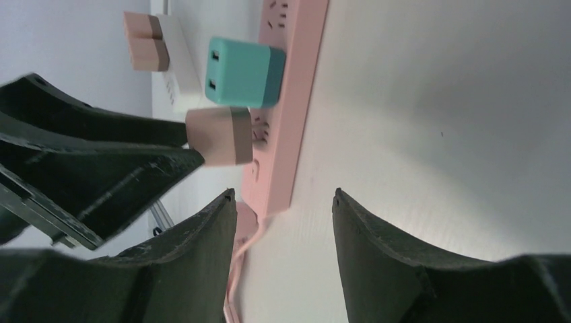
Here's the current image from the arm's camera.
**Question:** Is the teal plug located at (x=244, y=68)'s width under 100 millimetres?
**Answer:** Yes

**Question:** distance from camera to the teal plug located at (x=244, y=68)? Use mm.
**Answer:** 184

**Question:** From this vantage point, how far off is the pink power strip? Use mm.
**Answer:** 191

